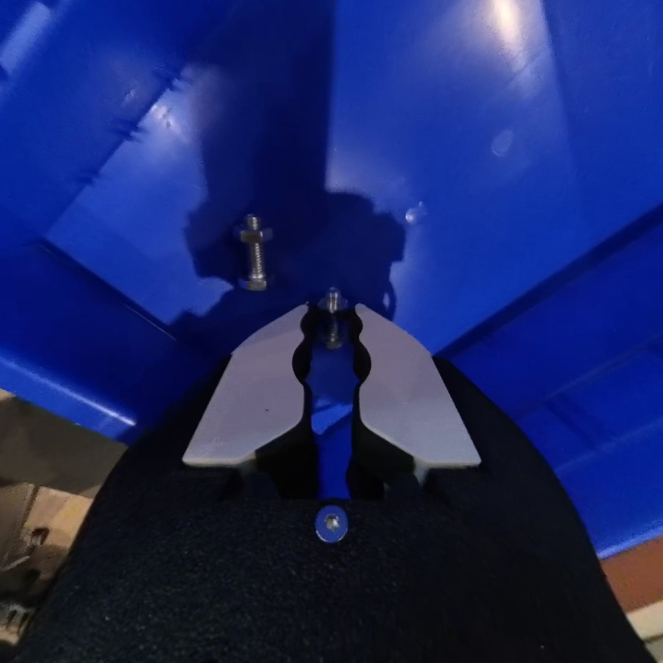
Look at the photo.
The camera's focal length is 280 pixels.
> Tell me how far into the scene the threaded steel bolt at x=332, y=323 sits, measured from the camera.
The camera is 13.4 cm from the threaded steel bolt at x=332, y=323.
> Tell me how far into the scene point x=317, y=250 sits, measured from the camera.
The camera is 13.1 cm from point x=317, y=250.
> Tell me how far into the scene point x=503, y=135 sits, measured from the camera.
The camera is 11.7 cm from point x=503, y=135.
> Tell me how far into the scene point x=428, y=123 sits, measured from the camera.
The camera is 11.1 cm from point x=428, y=123.
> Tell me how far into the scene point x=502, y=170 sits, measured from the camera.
The camera is 12.4 cm from point x=502, y=170.
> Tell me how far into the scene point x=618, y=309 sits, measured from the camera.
The camera is 13.6 cm from point x=618, y=309.
